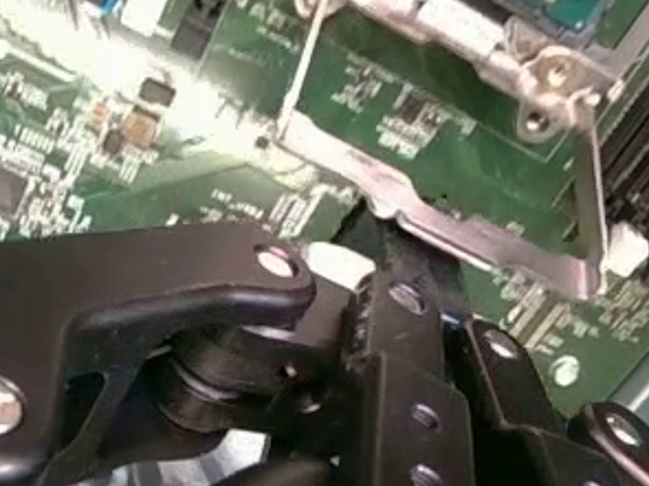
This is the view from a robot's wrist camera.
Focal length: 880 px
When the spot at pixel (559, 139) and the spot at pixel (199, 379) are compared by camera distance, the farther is the spot at pixel (559, 139).
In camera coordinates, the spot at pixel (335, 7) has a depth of 184 mm.
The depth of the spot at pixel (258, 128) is 198 mm.
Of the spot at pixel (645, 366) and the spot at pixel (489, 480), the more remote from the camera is the spot at pixel (645, 366).
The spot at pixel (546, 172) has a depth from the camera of 202 mm.
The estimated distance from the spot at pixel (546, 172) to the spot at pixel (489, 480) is 112 mm.
